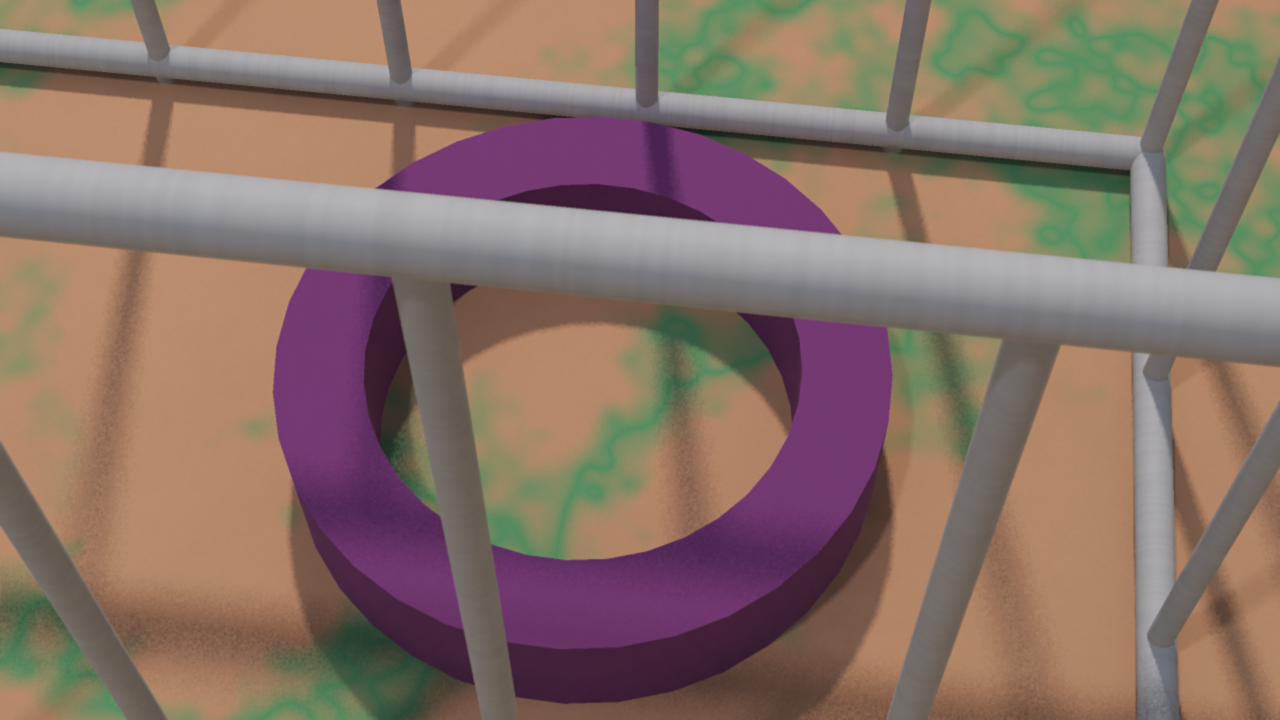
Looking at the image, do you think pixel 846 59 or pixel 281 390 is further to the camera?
pixel 846 59

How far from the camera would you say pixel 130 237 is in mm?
151

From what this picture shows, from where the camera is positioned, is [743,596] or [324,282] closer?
[743,596]

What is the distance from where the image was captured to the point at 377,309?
33.7 centimetres

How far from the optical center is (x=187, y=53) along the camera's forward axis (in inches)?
15.27

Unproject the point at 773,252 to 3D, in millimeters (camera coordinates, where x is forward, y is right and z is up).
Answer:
(147, 10, 8)

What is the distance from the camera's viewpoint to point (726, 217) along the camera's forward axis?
0.347m

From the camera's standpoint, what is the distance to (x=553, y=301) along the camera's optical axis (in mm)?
366

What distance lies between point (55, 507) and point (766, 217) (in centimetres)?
13.9

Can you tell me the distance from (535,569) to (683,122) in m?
0.111

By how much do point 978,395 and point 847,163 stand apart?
0.058 metres

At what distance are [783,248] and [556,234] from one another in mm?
18

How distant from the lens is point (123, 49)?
38.9 cm

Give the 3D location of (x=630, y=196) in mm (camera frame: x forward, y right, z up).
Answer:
(353, -2, 30)

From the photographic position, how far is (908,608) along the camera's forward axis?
0.333 metres

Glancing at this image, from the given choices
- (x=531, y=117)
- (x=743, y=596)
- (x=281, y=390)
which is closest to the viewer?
(x=743, y=596)

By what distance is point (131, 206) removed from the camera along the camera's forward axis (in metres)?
0.150

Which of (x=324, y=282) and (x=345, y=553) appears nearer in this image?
(x=345, y=553)

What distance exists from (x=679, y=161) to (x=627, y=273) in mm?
208

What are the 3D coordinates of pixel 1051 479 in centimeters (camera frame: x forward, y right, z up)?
(34.6, 7.5, -2.2)

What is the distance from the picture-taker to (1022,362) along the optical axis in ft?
0.501

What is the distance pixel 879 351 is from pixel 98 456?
14.3 centimetres

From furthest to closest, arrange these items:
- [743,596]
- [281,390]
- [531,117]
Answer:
[531,117] > [281,390] > [743,596]
